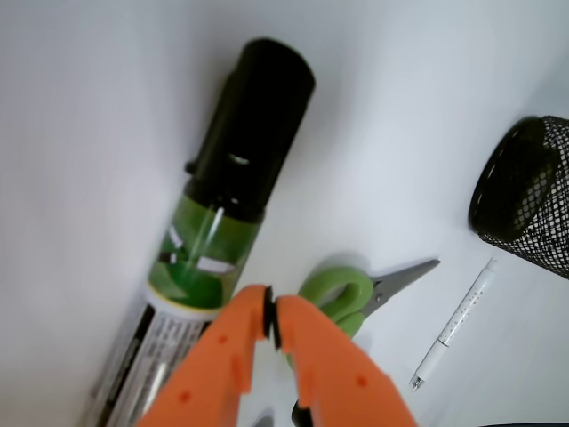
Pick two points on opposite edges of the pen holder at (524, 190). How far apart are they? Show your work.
Physical size ≈ 8.1 cm
Edges: (518, 122), (518, 255)
Size in the image = 255 - 122 = 133 px
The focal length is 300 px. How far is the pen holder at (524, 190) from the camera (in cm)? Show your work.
Depth = focal length × physical size / size in the image = 300 × 8.1 / 133 = 18.3 cm
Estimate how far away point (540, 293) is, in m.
0.51
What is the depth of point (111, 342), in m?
0.08
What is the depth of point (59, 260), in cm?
6.2
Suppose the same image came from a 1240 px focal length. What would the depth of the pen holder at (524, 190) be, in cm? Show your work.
Depth = focal length × physical size / size in the image = 1240 × 8.1 / 133 = 75.5 cm
